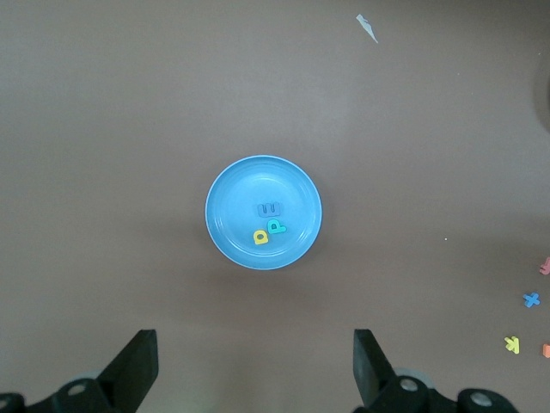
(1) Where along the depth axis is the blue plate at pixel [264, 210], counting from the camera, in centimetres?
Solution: Roughly 58.7 centimetres.
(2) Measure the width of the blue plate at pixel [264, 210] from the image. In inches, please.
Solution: Roughly 7.7 inches.
